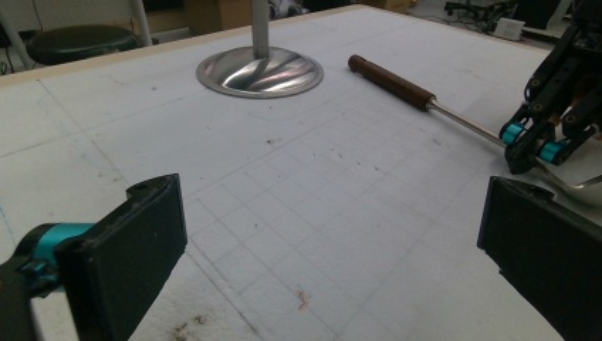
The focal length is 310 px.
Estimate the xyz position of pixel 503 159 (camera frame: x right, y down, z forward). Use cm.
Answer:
(17.7, -1.0, 26.8)

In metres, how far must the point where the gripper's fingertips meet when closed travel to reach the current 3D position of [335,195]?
0.104

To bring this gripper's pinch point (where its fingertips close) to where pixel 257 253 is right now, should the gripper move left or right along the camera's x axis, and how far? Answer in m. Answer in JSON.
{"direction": "left", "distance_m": 0.034}

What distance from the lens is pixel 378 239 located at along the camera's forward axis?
0.188 metres

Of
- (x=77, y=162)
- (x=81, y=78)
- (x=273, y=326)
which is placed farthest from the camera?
(x=81, y=78)

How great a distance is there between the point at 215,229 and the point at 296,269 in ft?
0.181

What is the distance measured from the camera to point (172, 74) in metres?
0.359

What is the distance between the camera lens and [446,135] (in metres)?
0.292

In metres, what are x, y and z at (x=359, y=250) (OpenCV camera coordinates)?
(0.034, 0.047, 0.180)

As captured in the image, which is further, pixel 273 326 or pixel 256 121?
pixel 256 121

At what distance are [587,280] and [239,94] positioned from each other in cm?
30.5

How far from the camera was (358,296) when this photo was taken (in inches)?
6.20

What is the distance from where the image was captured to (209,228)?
186 mm

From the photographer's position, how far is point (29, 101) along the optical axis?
11.43 inches

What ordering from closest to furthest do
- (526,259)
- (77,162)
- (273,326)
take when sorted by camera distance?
(526,259) < (273,326) < (77,162)

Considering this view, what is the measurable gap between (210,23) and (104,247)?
225.8cm

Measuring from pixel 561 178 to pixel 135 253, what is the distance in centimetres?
31.2

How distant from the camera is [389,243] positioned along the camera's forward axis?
0.186m

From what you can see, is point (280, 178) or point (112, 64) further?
point (112, 64)

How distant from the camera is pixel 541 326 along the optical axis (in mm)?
152

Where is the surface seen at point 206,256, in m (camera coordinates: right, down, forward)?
(-0.052, 0.047, 0.170)

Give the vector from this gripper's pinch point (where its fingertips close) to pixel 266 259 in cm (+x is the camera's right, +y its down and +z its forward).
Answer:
(-2.9, 4.2, 5.8)

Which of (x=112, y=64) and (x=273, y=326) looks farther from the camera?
(x=112, y=64)

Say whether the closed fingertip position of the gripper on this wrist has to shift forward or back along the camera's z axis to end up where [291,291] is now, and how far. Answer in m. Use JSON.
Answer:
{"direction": "forward", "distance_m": 0.043}

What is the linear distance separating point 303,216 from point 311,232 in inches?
0.53

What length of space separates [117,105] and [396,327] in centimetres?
30.0

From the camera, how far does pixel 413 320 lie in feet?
0.490
